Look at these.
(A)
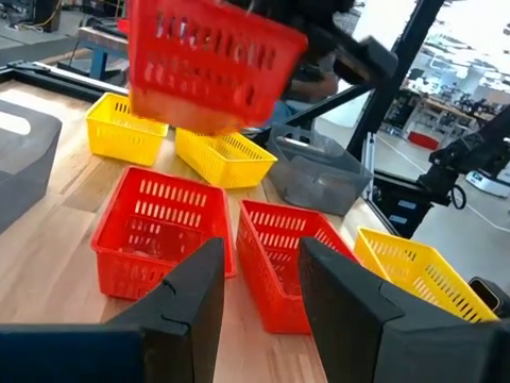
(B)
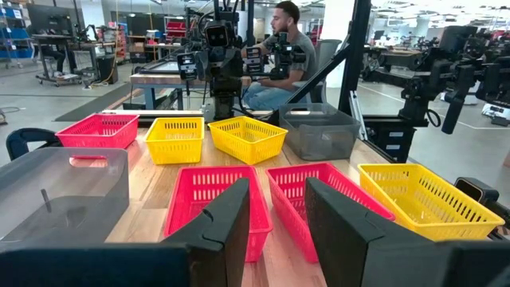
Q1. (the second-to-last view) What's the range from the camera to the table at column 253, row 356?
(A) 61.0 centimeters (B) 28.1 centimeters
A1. B

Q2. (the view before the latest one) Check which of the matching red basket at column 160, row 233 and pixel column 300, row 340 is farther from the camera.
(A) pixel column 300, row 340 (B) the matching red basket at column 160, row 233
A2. B

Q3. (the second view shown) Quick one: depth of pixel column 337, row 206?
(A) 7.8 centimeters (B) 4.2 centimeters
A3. A

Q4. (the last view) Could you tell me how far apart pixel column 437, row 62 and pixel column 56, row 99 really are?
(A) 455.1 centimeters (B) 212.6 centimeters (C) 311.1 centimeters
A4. A

